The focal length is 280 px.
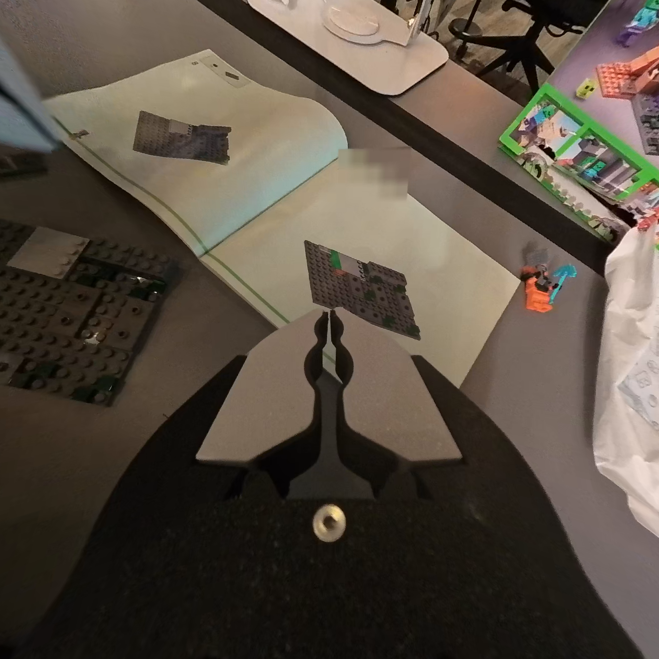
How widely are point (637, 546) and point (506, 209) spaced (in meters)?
0.279

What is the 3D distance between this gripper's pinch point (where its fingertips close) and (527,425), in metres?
0.167

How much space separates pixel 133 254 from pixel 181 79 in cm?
20.6

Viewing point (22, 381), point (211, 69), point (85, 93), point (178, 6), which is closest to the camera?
point (22, 381)

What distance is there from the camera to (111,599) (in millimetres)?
41

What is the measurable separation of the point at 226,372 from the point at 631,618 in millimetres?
271

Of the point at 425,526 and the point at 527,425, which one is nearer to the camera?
the point at 425,526

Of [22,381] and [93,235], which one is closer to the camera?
[22,381]

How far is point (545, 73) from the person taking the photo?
1.771m

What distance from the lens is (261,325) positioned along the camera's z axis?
18.8cm

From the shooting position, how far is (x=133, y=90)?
0.807 ft

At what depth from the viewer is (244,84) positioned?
0.898 feet

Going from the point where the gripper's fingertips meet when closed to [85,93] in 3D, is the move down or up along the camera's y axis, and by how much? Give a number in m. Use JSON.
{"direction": "up", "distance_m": 0.191}

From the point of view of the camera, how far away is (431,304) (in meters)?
0.216

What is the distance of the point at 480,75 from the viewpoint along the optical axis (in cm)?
161.0

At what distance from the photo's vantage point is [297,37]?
0.317m

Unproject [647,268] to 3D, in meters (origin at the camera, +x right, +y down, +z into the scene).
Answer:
(0.261, -0.050, 0.227)

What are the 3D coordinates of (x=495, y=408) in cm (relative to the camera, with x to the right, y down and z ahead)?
(11.8, 5.6, 19.6)

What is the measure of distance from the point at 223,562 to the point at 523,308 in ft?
0.879

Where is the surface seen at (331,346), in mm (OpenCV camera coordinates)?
(1, 12, 189)

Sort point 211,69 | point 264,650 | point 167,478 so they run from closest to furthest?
point 264,650 → point 167,478 → point 211,69

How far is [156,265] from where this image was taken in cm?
17.9

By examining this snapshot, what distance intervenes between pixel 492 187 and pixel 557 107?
0.271 ft

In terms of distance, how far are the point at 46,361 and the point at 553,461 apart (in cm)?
32.3

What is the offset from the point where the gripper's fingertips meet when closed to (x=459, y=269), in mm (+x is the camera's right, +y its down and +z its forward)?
(110, -42, 90)

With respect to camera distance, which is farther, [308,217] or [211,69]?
[211,69]

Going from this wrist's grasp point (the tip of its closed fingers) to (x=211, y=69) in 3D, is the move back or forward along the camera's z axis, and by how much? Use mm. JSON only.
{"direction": "forward", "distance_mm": 131}
